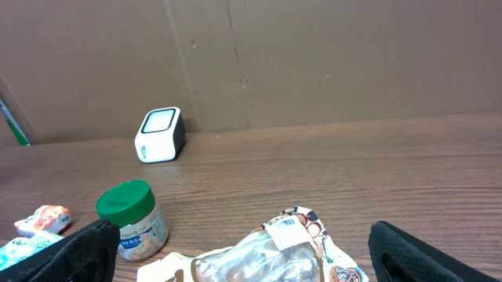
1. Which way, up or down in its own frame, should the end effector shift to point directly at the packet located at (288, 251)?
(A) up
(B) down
B
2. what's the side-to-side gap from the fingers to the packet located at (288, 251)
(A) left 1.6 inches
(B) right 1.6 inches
B
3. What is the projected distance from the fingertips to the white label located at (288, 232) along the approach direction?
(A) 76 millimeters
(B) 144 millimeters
B
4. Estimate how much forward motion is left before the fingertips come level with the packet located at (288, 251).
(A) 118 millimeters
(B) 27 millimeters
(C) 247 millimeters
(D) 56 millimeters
A
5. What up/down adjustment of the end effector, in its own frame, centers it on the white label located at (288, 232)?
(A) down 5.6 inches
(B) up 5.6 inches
A
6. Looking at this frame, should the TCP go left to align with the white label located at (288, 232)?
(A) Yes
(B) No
B
